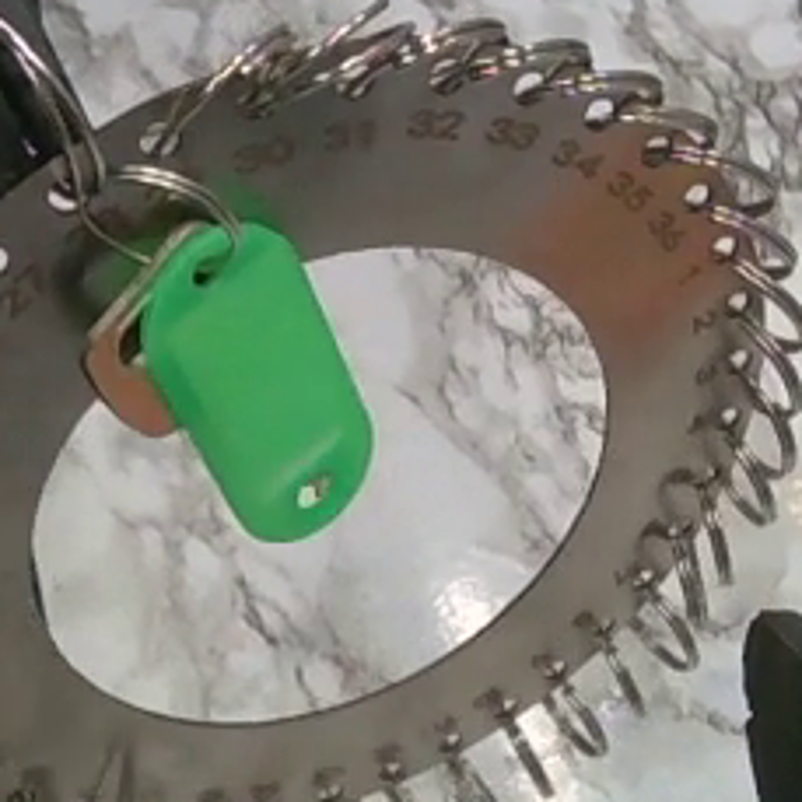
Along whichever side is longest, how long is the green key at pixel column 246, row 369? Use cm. 3.7
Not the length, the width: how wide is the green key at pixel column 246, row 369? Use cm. 2.1
